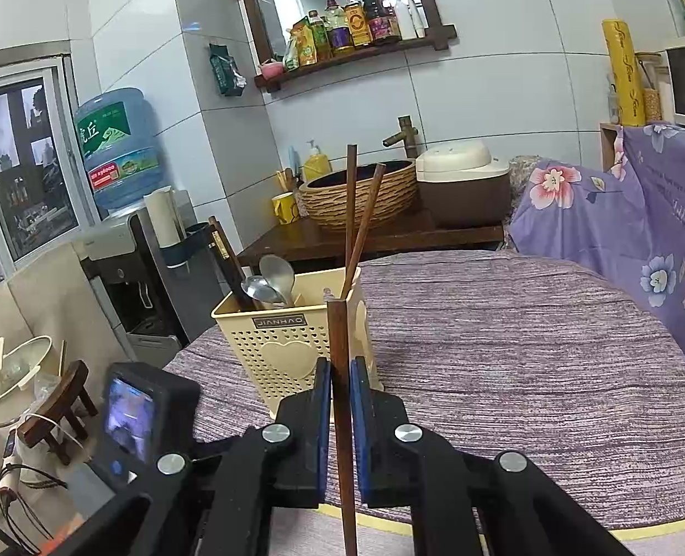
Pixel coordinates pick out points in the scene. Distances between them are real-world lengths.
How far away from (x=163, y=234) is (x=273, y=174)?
54.9 centimetres

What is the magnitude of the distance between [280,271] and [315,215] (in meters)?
0.679

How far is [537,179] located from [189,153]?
3.373 ft

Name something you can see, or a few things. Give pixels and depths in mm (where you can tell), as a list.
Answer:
- water dispenser (118, 145)
- single brown chopstick (342, 422): 120 mm
- purple woven cloth (532, 344): 368 mm
- flowered purple sheet (670, 233)

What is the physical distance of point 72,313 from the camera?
0.883 metres

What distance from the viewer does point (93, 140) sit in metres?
0.769

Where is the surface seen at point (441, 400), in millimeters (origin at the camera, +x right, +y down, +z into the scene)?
(107, 132, 340)

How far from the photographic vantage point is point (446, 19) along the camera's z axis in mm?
887

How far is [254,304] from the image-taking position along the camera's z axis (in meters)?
0.334

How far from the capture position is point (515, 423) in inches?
11.03

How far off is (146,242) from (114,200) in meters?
0.204

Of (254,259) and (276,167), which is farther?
(276,167)

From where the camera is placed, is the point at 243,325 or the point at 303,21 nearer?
the point at 243,325

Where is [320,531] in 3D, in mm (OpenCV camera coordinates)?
(-19, 218, 231)

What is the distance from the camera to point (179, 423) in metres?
0.165

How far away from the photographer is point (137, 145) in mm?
863

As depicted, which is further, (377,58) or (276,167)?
(276,167)

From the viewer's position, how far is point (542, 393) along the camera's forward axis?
0.976 ft
